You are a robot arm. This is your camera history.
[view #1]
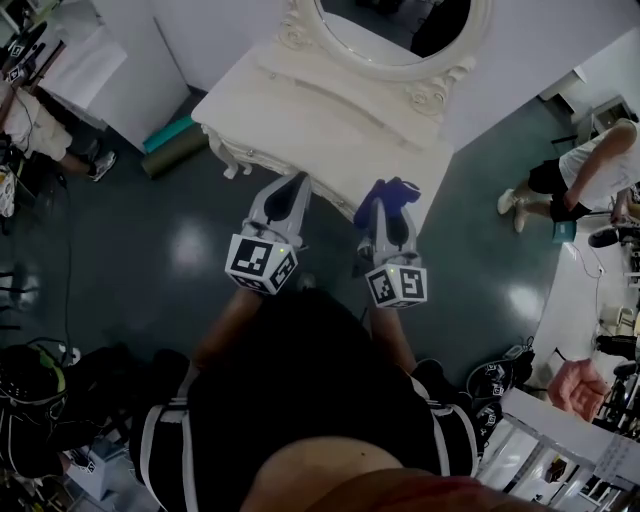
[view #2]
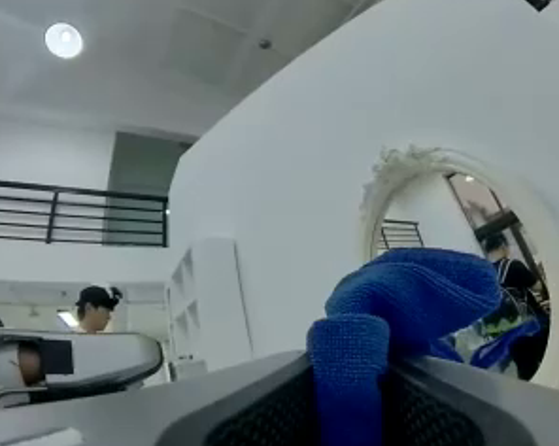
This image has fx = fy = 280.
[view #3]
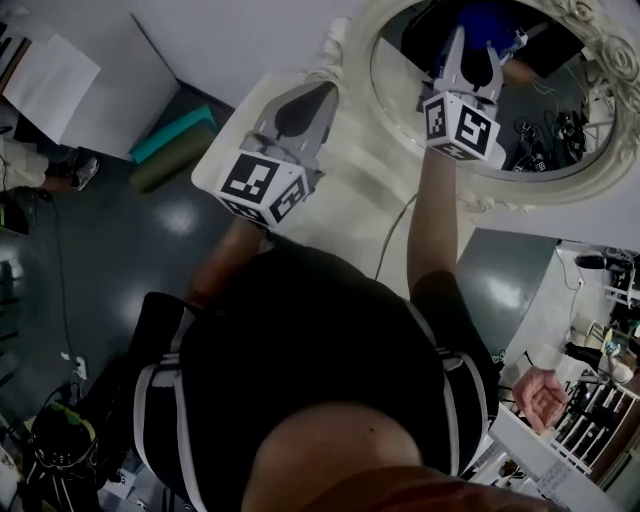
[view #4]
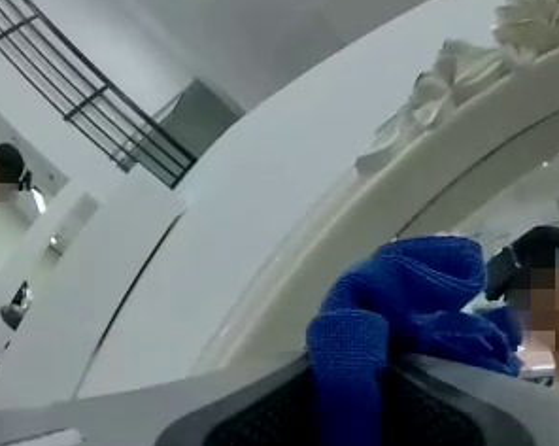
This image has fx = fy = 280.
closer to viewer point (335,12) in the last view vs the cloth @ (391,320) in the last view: the cloth @ (391,320) in the last view
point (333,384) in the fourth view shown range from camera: 0.09 m
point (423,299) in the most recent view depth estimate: 0.09 m
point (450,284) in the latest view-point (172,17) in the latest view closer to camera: point (450,284) in the latest view
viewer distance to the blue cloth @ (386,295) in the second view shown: 0.09 m
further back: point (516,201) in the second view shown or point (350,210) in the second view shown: point (350,210) in the second view shown
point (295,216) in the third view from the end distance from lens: 1.18 m
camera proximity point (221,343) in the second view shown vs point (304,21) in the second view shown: point (221,343) in the second view shown
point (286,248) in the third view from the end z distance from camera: 1.24 m
